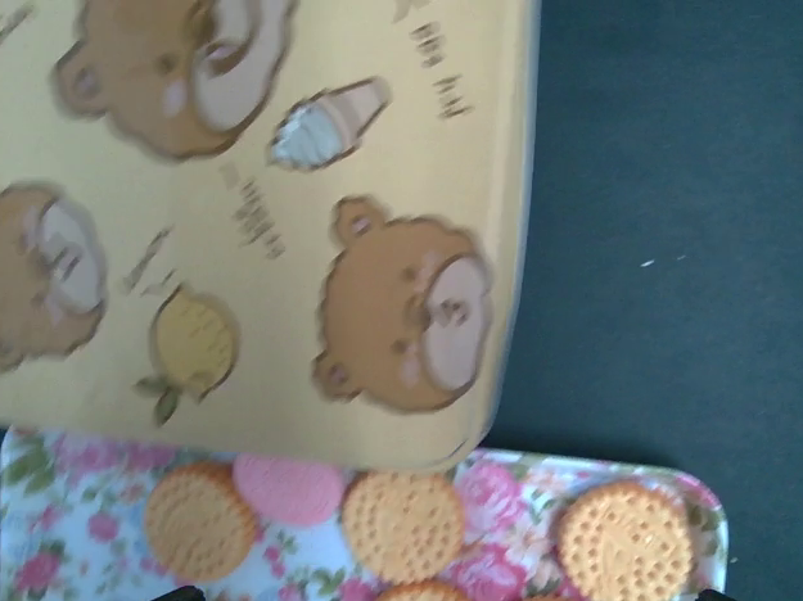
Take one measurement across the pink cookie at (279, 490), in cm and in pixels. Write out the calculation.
Actual size ≈ 4.4 cm
Endpoints: (235, 484), (341, 499)
Size in the image = √((341 − 235)² + (499 − 484)²) = 107 px
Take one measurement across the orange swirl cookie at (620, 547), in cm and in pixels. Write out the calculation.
Actual size ≈ 4.6 cm
Endpoints: (561, 559), (687, 534)
Size in the image = √((687 − 561)² + (559 − 534)²) = 128 px
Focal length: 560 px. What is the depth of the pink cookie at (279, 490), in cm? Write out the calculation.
Depth = focal length × actual size / size in the image = 560 × 4.4 / 107 = 23.0 cm
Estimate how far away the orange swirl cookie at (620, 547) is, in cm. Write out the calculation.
Depth = focal length × actual size / size in the image = 560 × 4.6 / 128 = 20.1 cm
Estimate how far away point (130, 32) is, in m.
0.168
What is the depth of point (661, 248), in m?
0.211
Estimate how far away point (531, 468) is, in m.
0.216
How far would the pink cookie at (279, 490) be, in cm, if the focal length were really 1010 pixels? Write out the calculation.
Depth = focal length × actual size / size in the image = 1010 × 4.4 / 107 = 41.5 cm
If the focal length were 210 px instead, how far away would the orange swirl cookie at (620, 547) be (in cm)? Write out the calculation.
Depth = focal length × actual size / size in the image = 210 × 4.6 / 128 = 7.5 cm
